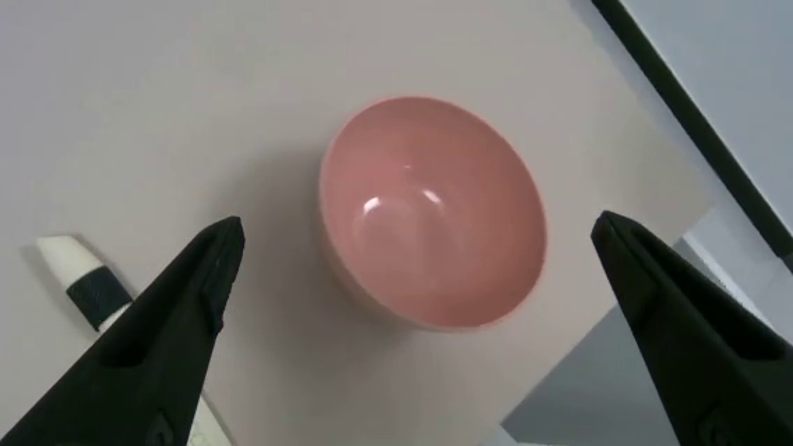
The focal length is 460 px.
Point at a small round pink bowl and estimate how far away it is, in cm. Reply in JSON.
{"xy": [432, 210], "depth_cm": 34.3}
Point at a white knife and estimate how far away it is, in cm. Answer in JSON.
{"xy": [64, 259], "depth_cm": 24.7}
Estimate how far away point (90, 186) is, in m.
0.28
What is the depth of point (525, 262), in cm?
29.0
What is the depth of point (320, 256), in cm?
31.5
